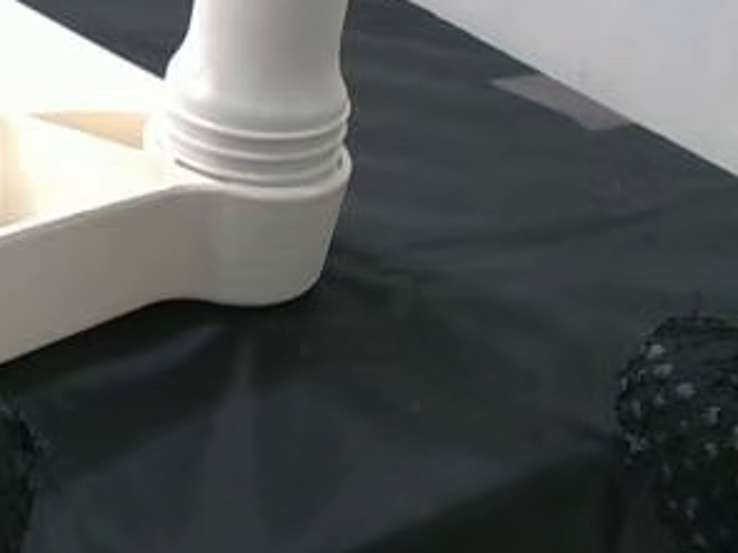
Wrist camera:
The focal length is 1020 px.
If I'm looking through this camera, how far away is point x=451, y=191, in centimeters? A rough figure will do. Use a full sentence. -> Seen from the camera, point x=451, y=191 lies at a depth of 39 centimeters.
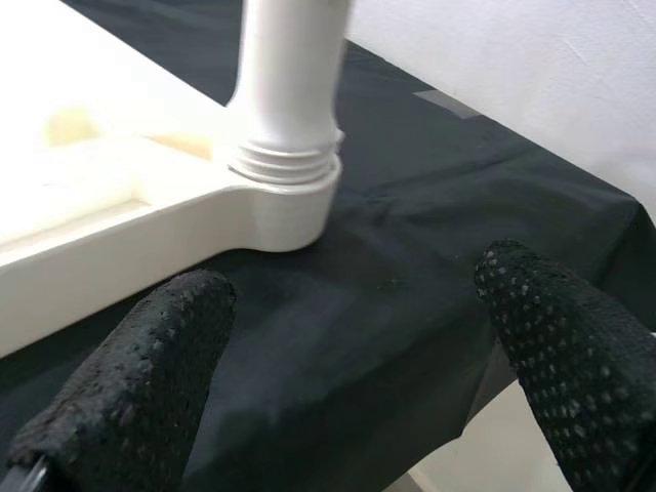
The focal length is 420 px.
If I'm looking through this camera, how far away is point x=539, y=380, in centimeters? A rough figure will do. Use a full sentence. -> Seen from the camera, point x=539, y=380 lies at a depth of 7 centimeters.
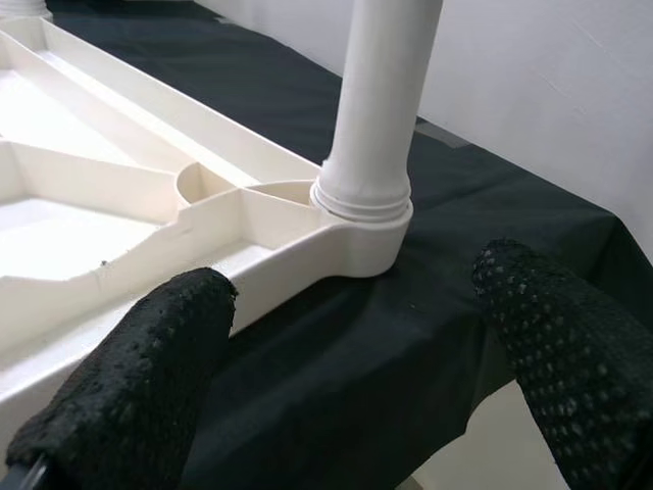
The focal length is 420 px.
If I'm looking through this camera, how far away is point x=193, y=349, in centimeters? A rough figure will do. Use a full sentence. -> Seen from the camera, point x=193, y=349 lies at a depth of 7 centimeters.
